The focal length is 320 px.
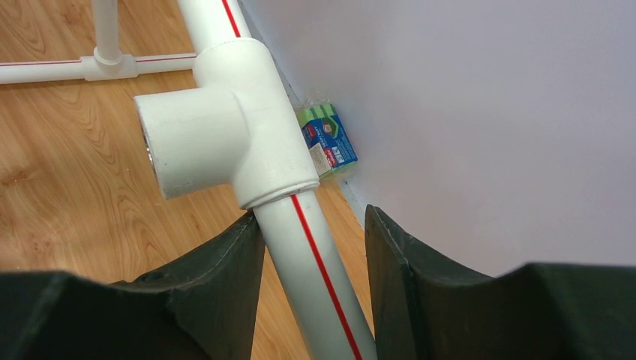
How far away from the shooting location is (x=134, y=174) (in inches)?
17.97

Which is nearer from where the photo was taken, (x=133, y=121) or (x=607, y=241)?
(x=607, y=241)

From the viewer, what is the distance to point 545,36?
1.081ft

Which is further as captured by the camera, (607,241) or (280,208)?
(607,241)

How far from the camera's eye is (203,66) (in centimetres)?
12.0

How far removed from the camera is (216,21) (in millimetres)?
121

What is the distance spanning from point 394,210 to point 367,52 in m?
0.269

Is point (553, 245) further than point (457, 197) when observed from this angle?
No

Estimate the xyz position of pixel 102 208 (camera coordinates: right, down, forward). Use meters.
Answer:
(-0.282, 0.041, 0.424)

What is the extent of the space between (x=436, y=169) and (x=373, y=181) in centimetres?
12.9

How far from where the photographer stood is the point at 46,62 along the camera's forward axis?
42.7 cm

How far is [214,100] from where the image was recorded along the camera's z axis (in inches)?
4.30

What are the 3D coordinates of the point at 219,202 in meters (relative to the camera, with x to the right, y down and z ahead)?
(-0.148, 0.039, 0.501)

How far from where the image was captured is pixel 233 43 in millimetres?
118

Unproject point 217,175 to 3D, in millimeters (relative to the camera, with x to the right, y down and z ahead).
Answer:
(-33, -1, 110)

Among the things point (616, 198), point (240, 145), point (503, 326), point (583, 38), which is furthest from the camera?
point (616, 198)

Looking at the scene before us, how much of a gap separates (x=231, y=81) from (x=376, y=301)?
0.094 meters

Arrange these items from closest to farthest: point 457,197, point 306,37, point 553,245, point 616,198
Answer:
point 616,198, point 553,245, point 457,197, point 306,37

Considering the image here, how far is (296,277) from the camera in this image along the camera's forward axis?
11.2 centimetres

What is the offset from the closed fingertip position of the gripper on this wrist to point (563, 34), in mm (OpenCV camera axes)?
(255, -162, 169)

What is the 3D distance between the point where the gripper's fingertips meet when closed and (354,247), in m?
0.462

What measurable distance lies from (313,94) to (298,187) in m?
0.528

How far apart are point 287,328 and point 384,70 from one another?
41.7cm

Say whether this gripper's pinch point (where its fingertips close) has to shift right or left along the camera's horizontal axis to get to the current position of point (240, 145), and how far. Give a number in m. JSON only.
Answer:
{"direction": "left", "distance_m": 0.020}

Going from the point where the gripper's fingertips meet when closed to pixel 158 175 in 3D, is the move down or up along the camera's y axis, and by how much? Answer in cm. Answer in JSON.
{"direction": "up", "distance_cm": 1.9}

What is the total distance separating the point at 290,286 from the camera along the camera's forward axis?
0.374 feet

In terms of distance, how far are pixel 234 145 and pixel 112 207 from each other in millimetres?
407
